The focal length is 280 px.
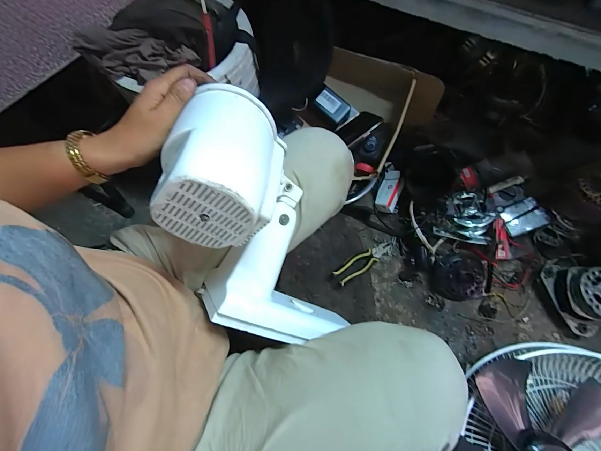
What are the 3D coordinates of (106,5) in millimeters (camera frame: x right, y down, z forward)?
(-363, -413, 520)

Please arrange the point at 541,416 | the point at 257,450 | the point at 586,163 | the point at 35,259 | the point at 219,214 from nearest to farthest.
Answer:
the point at 35,259, the point at 219,214, the point at 257,450, the point at 541,416, the point at 586,163

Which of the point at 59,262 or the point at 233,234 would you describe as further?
the point at 233,234

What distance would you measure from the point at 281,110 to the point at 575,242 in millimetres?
782

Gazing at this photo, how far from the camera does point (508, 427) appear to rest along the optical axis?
0.495m

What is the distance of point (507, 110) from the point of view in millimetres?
679

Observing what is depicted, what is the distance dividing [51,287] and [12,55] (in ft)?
1.702

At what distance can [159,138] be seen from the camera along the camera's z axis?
284mm

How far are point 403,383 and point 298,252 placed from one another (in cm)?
45.8

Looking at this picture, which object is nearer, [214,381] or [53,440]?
[53,440]

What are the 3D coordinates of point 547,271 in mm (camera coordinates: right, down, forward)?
(600, 111, 674)

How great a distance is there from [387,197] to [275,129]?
1.553 ft

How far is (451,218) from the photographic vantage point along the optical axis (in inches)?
27.04

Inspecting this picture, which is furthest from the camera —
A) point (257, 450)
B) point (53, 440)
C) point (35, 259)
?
point (257, 450)

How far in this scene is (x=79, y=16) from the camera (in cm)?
49.5

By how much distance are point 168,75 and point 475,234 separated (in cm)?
71.4

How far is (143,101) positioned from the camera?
0.907ft

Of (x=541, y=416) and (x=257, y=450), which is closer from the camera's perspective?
(x=257, y=450)

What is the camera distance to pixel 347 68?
609mm

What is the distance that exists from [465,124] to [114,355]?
84.6 centimetres

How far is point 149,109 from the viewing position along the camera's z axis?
10.92 inches

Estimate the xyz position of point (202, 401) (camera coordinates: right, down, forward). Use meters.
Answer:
(-0.115, 0.206, 0.325)

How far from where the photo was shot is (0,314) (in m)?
0.151
